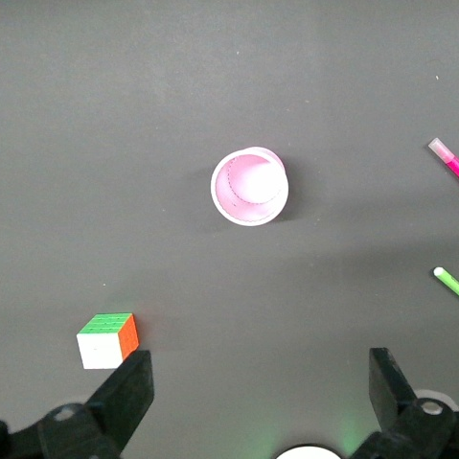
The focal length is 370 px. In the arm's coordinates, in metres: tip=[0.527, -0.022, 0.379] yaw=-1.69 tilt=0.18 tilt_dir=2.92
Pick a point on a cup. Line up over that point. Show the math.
Cup: pixel (249, 187)
Going straight down, the gripper lands at: (283, 205)
Error right in the image ≈ -0.047 m
Error up in the image ≈ 0.029 m
Image right, in the arm's axes = (cos(yaw), sin(yaw)) = (cos(-1.69), sin(-1.69)) = (-0.119, -0.993)
Image up, in the arm's axes = (-sin(yaw), cos(yaw)) = (0.993, -0.119)
Move = error right × image right + error up × image up = -0.047 × (-0.119, -0.993) + 0.029 × (0.993, -0.119) = (0.034, 0.043) m
New position = tip + move = (0.527, -0.022) + (0.034, 0.043) = (0.561, 0.021) m
Length of the move = √(0.034² + 0.043²) = 0.055 m
Lined up to begin with (within 0.02 m)? 0.055 ≥ 0.02, so no
